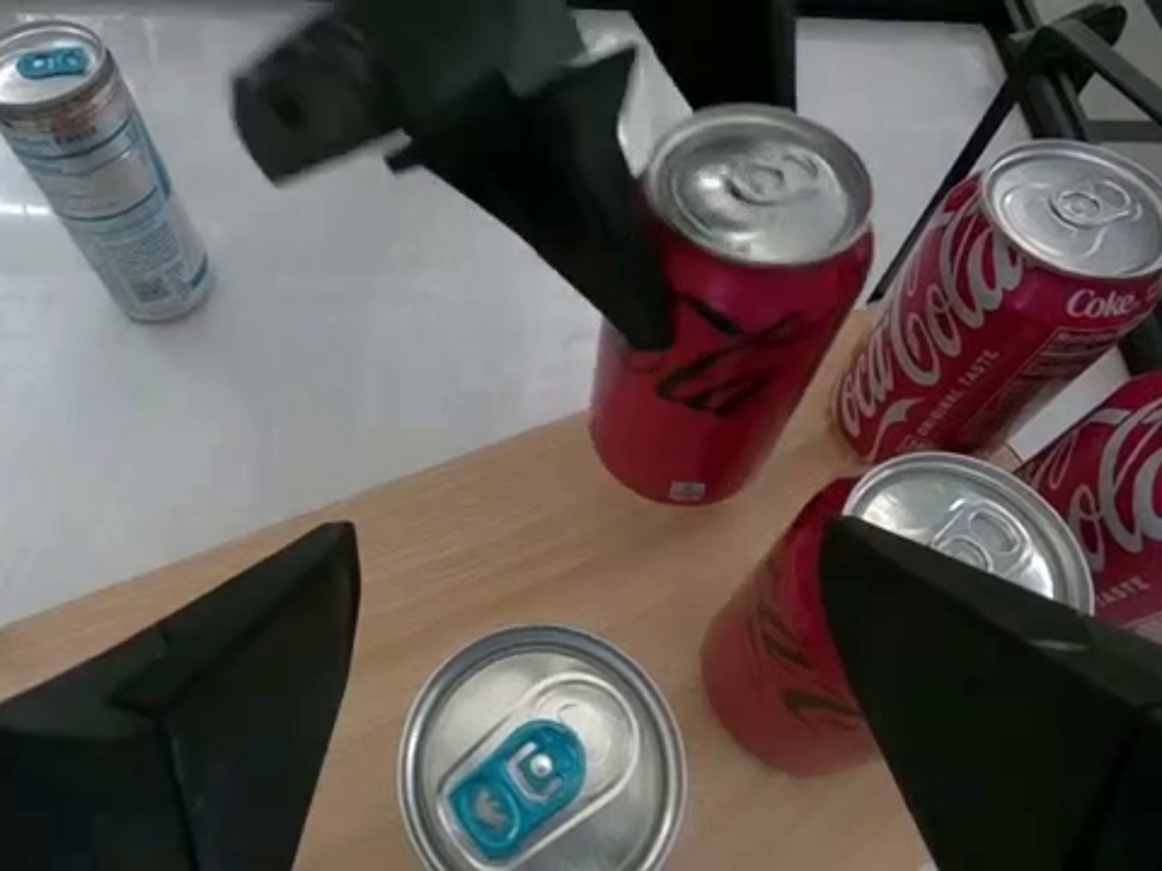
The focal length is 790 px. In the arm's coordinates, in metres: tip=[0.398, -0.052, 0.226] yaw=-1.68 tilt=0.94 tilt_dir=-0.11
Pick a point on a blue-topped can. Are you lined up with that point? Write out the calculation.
Blue-topped can: at (543, 751)
Going straight down, the gripper lands at: (568, 667)
Offset right in the picture: about -0.005 m
Offset up in the picture: about -0.014 m
Picture right, in the arm's axes = (cos(yaw), sin(yaw)) = (cos(-1.68), sin(-1.68)) = (-0.109, -0.994)
Picture up, in the arm's axes = (-sin(yaw), cos(yaw)) = (0.994, -0.109)
Move = offset right * picture right + offset up * picture up = -0.005 * (-0.109, -0.994) + (-0.014) * (0.994, -0.109) = (-0.013, 0.006) m
Target = tip + move = (0.398, -0.052) + (-0.013, 0.006) = (0.385, -0.046) m
Distance to move = sqrt((-0.013)^2 + 0.006^2) = 0.014 m
Lined up (within 0.02 m)? 0.014 < 0.02, so yes
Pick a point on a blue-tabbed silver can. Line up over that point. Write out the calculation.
Blue-tabbed silver can: at (47, 83)
Going straight down, the gripper lands at: (568, 667)
Offset right in the picture: about -0.188 m
Offset up in the picture: about 0.232 m
Picture right, in the arm's axes = (cos(yaw), sin(yaw)) = (cos(-1.68), sin(-1.68)) = (-0.109, -0.994)
Picture up, in the arm's axes = (-sin(yaw), cos(yaw)) = (0.994, -0.109)
Move = offset right * picture right + offset up * picture up = -0.188 * (-0.109, -0.994) + 0.232 * (0.994, -0.109) = (0.251, 0.162) m
Target = tip + move = (0.398, -0.052) + (0.251, 0.162) = (0.649, 0.110) m
Distance to move = sqrt(0.251^2 + 0.162^2) = 0.299 m
Lined up to begin with (within 0.02 m)? 0.299 >= 0.02, so no
